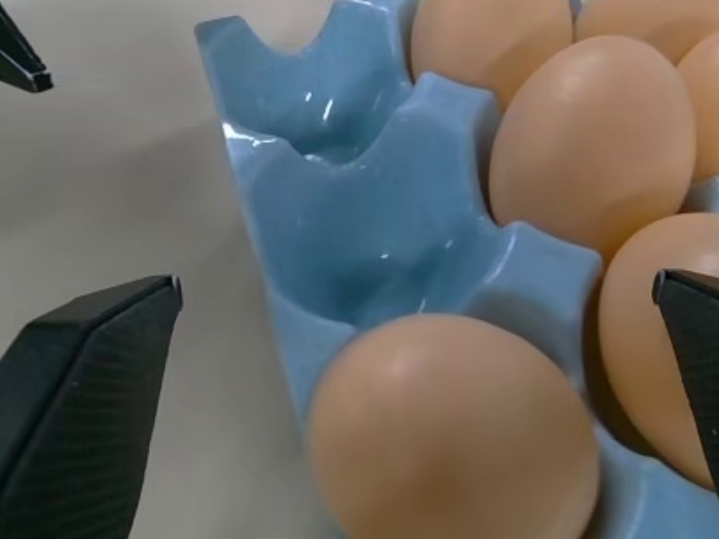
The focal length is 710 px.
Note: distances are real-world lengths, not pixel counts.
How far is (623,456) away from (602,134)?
56 millimetres

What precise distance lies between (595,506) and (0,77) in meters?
0.117

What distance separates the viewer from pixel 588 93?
0.126m

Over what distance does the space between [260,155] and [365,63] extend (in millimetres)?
44

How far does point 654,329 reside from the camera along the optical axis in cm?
10.6

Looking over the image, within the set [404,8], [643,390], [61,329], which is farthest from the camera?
[404,8]

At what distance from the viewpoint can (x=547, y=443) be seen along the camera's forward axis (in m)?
0.096

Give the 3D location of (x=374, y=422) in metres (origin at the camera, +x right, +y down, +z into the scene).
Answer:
(0.002, 0.021, 0.098)

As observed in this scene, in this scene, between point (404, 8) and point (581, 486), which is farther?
point (404, 8)

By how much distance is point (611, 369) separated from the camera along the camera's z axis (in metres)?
0.113

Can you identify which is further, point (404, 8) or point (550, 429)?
point (404, 8)

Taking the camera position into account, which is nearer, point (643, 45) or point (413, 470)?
point (413, 470)

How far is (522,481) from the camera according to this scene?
9.4 centimetres

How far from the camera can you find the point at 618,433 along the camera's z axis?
0.113 m

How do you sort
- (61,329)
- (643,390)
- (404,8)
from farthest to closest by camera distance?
(404,8), (643,390), (61,329)

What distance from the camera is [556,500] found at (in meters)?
0.095

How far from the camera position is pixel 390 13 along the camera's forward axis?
16.6cm

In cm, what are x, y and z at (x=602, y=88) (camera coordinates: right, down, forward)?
(4.5, -3.3, 12.6)

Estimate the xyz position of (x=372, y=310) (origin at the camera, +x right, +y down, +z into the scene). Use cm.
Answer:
(0.3, 0.8, 14.5)

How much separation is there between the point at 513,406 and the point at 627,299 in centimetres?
3.0

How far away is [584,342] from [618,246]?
21 millimetres

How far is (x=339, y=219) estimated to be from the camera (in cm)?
14.6
